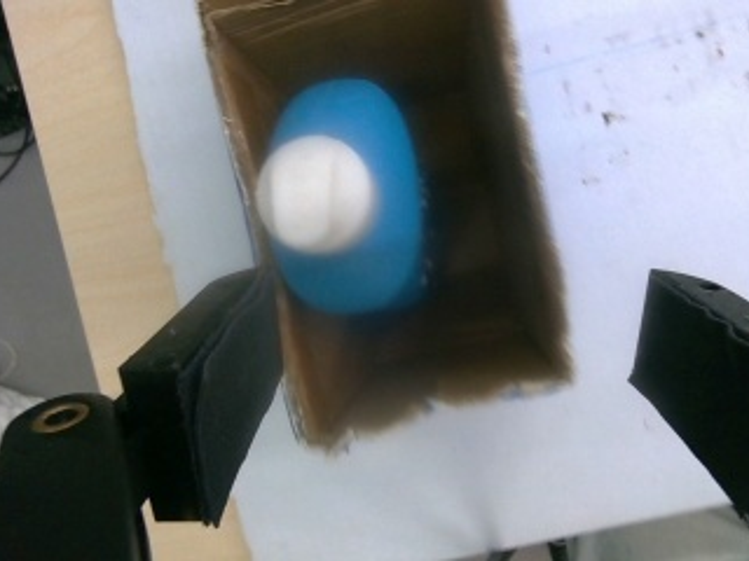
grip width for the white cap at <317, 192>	3.2 centimetres
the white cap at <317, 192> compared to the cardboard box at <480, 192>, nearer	the white cap
